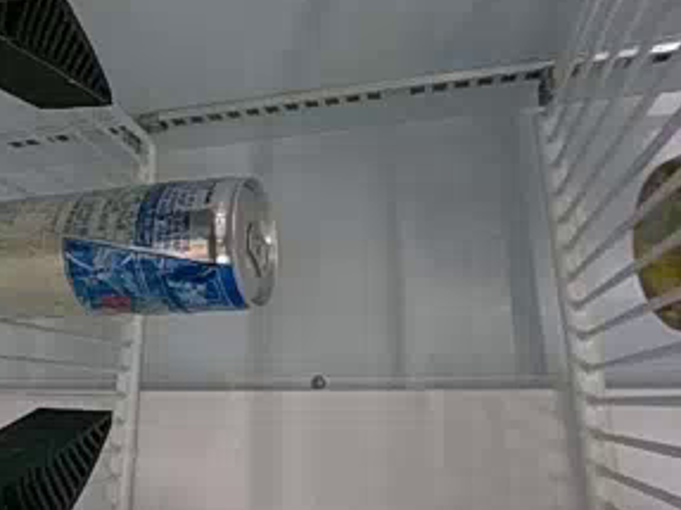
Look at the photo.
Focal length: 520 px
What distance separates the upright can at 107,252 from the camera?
Somewhere near 18.3 cm.
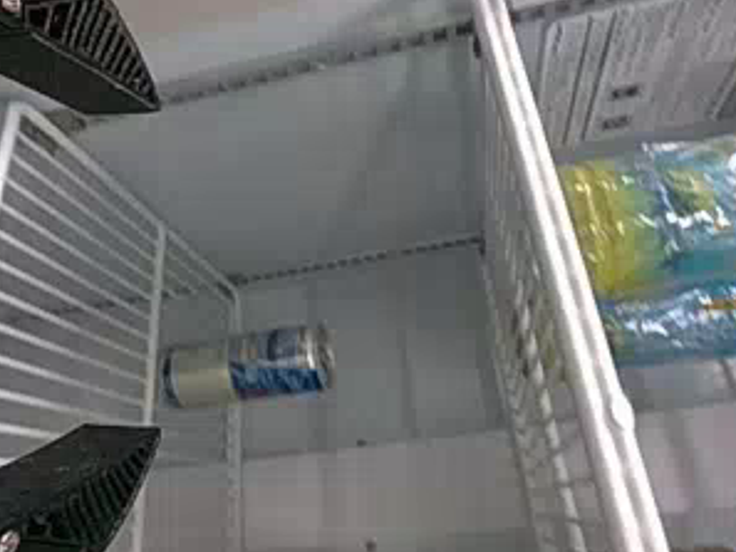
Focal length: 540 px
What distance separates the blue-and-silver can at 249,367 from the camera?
Somewhere near 40.1 cm.
